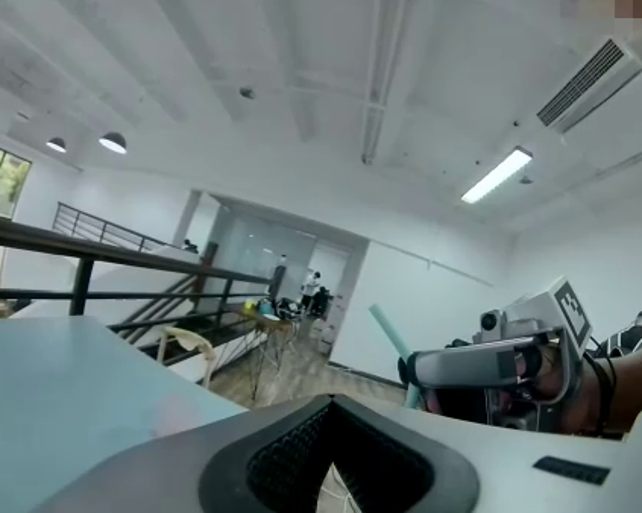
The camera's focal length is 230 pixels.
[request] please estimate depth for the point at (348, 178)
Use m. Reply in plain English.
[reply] The range from the camera to the point at (348, 178) is 3.83 meters.
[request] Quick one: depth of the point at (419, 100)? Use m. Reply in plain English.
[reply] In camera coordinates, the point at (419, 100) has a depth of 2.35 meters.
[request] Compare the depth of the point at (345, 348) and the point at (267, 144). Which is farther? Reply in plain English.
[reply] Of the pair the point at (345, 348) and the point at (267, 144), the one farther out is the point at (267, 144).
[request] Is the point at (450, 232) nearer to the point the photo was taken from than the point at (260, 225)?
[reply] Yes.
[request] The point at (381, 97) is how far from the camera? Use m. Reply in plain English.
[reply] The camera sees the point at (381, 97) at a depth of 2.37 meters.
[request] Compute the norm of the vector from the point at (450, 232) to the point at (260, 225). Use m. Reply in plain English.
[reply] The distance of the point at (450, 232) from the point at (260, 225) is about 4.09 meters.
